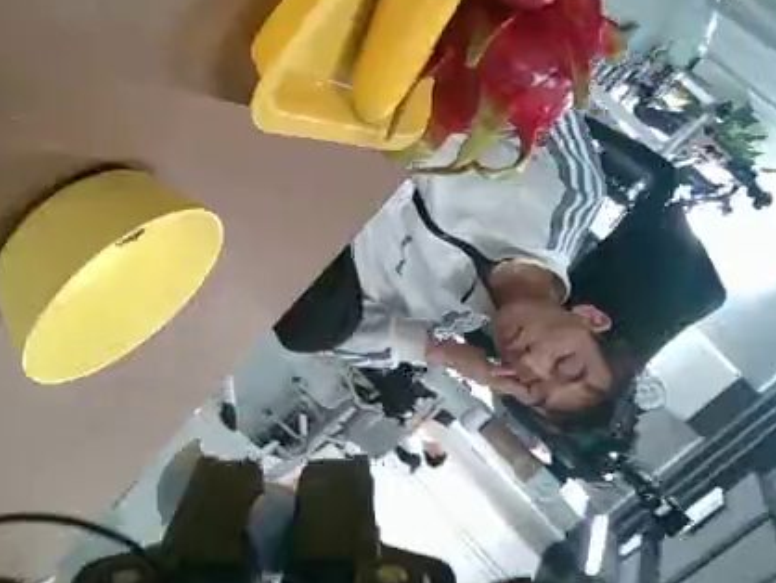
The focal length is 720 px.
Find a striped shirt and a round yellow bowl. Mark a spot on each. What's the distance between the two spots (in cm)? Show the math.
Striped shirt: pixel (531, 216), depth ≈ 108.4 cm
Round yellow bowl: pixel (60, 268), depth ≈ 30.4 cm
Difference across the image ≈ 42.7 cm
Depth difference = 108.4 - 30.4 = 78.0 cm
Distance = √(difference across the image² + depth difference²) = √(42.7² + 78.0²) = 88.9 cm
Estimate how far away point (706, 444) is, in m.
6.157
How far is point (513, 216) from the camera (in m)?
1.096
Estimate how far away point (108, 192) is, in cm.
32.8
